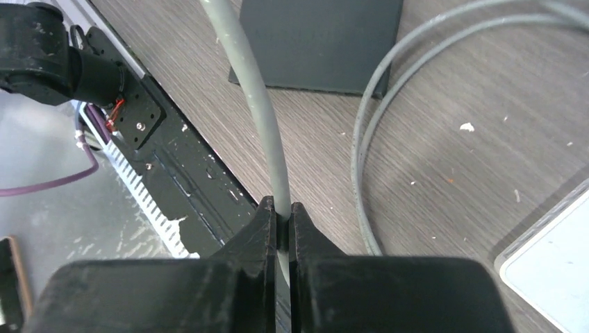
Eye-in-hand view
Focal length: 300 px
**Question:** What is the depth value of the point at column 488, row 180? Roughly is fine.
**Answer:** Around 24 centimetres.

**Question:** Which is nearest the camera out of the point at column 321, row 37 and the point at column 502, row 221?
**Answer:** The point at column 502, row 221.

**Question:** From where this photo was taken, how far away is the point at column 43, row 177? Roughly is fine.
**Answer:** Around 48 centimetres.

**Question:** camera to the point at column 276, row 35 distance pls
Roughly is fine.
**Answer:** Around 29 centimetres.

